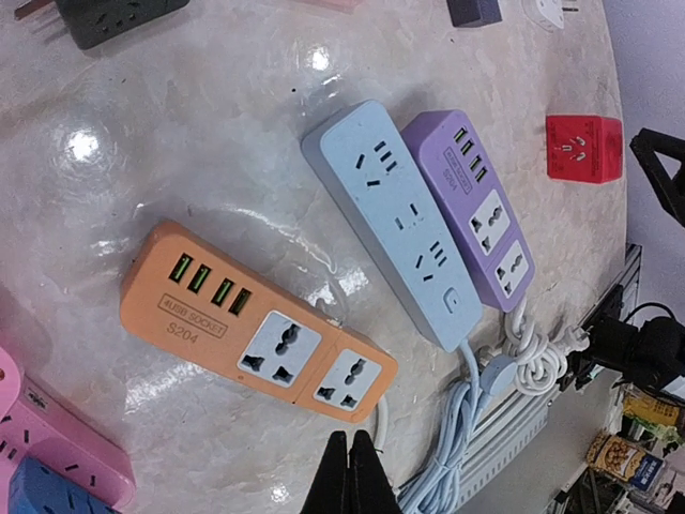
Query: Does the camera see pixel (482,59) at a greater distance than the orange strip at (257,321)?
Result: Yes
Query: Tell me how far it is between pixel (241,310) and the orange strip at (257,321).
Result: Approximately 10 millimetres
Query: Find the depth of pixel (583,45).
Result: Approximately 325 millimetres
